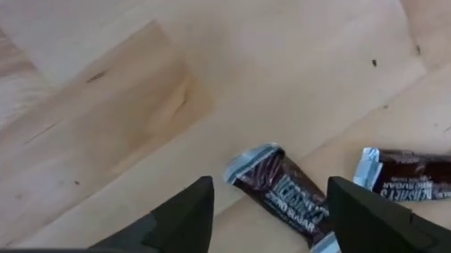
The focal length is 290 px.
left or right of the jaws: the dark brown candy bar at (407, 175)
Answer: right
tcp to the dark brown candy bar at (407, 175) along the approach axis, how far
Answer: 3.2 cm
